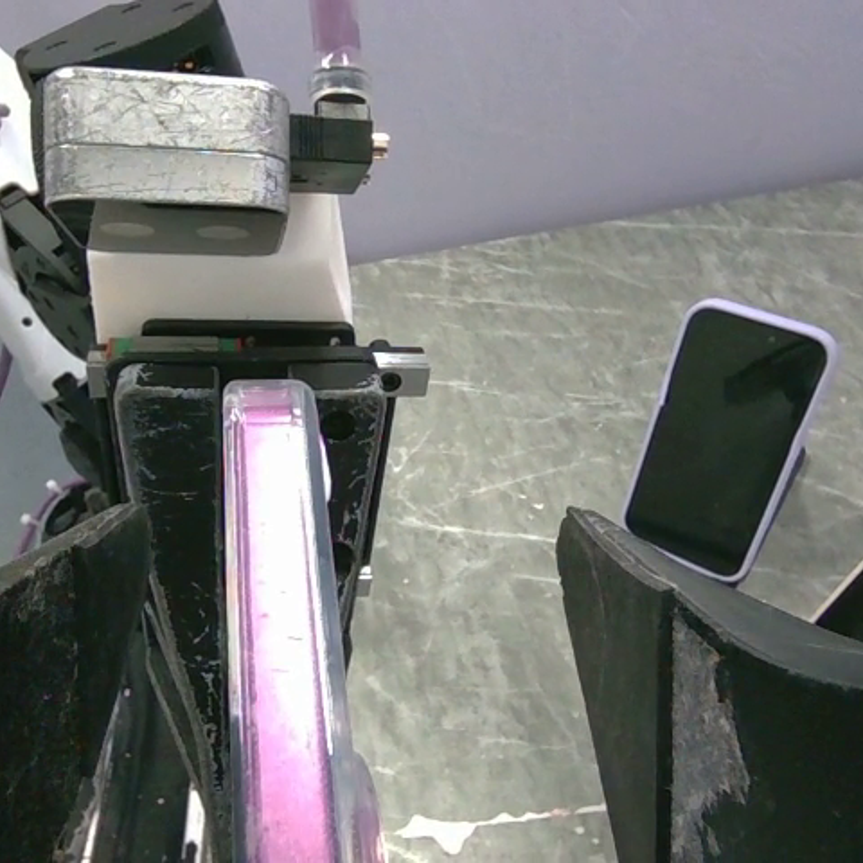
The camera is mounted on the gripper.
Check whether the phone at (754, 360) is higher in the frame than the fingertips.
yes

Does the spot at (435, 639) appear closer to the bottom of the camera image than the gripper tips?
yes

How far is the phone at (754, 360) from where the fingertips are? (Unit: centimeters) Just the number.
32

